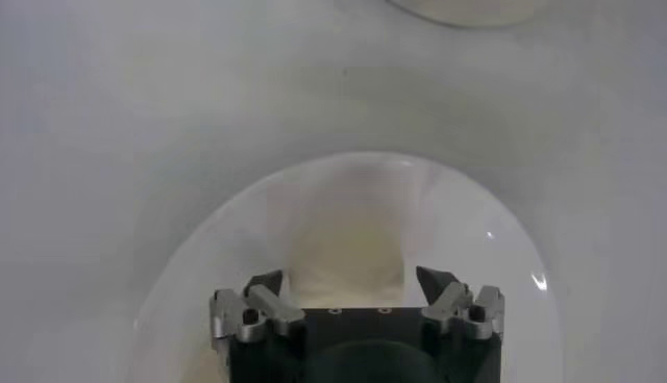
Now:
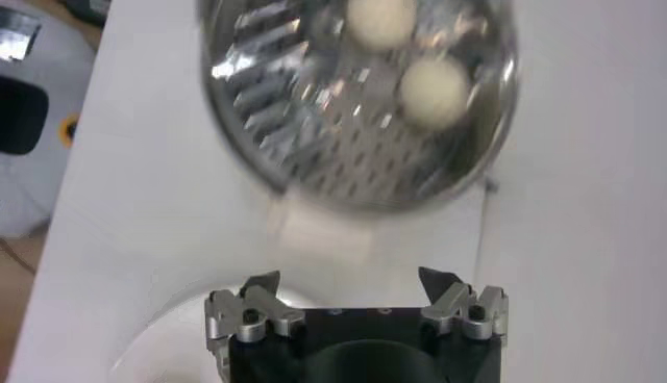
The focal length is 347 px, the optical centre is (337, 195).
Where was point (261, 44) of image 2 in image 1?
out of view
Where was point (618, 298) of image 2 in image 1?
out of view
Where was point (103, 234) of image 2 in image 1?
[99, 80]
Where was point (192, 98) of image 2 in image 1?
out of view
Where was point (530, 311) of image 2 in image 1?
out of view
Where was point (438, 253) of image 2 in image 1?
[650, 105]
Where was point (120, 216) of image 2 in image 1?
[125, 46]
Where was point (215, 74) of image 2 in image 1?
out of view
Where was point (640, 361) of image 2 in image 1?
out of view
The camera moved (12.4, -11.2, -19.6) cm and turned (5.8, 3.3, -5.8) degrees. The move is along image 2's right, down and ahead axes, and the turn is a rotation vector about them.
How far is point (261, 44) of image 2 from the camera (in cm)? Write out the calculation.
Match in image 1: out of view, so can't triangulate
Depth by eye ≈ 32.7 cm
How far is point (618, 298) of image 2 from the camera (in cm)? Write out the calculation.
Match in image 1: out of view, so can't triangulate
Depth by eye ≈ 64.2 cm
